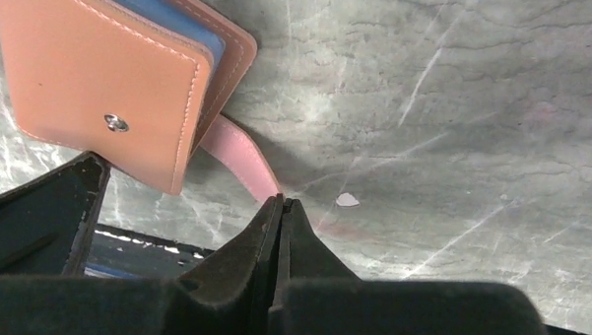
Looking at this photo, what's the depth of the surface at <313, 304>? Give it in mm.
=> ~32 mm
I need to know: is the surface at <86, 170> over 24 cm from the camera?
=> no
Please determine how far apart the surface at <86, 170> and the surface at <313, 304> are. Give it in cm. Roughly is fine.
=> ~17 cm
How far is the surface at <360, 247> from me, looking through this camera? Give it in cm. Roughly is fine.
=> ~20 cm
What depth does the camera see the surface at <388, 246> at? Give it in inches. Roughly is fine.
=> ~8 in
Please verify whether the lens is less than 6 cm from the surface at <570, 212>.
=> no
